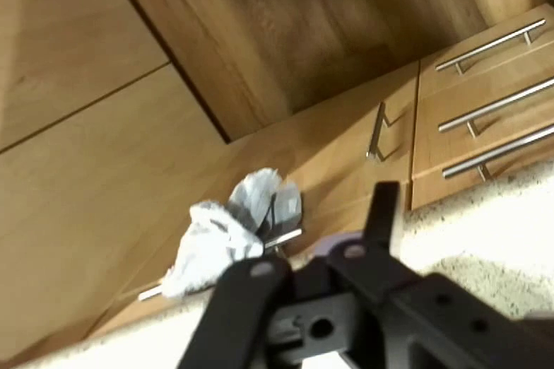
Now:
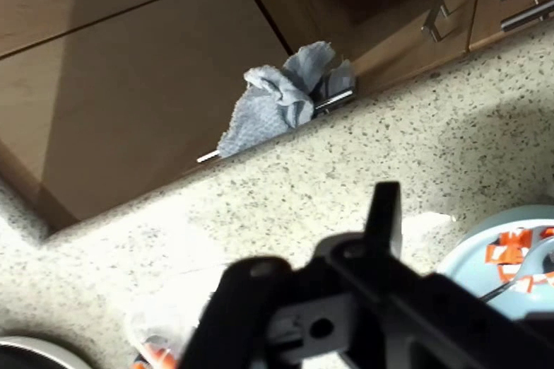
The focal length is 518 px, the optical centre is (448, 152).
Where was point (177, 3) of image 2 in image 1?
[110, 105]
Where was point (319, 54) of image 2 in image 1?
[265, 184]
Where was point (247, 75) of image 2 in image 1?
[192, 212]
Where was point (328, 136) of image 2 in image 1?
hidden
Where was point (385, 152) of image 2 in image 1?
hidden
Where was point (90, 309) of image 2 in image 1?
out of view
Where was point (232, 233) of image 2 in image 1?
out of view
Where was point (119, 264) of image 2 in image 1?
out of view
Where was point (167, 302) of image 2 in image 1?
out of view
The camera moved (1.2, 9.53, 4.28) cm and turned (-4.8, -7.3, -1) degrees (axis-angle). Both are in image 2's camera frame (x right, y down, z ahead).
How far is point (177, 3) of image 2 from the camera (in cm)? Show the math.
Same point in image 1: (110, 105)
Lens distortion: small
Corrected for the turn = (110, 105) rotated by (4.8, 7.3, 1) degrees = (195, 61)
Parallax in y = 61 - 3 = 58 px
Pixels from centre = 61 - 152 = -91 px
Depth = (focal length * move down - pixels from centre * move ahead) / parallax = (518 * 9.53 - (-91) * 4.28) / 58 = (4936.54 - (-389.48)) / 58 = 5326.02 / 58 = 91.8 cm
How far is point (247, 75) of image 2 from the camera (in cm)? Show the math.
Same point in image 1: (192, 212)
Lens distortion: small
Corrected for the turn = (192, 212) rotated by (4.8, 7.3, 1) degrees = (270, 163)
Parallax in y = 163 - 75 = 88 px
Pixels from centre = 163 - 152 = 11 px
Depth = (focal length * move down - pixels from centre * move ahead) / parallax = (518 * 9.53 - 11 * 4.28) / 88 = (4936.54 - 47.08) / 88 = 4889.46 / 88 = 55.6 cm
